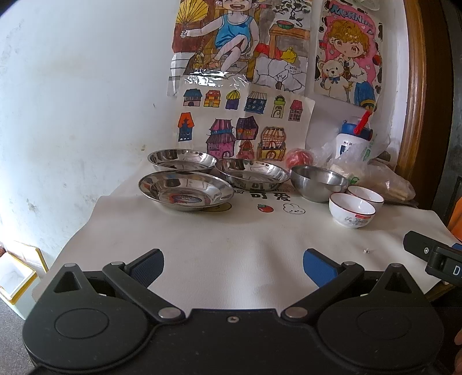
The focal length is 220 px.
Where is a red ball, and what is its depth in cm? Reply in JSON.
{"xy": [299, 158], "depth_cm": 52.7}
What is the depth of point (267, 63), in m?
0.494
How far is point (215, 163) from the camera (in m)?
0.467
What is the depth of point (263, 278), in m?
0.201
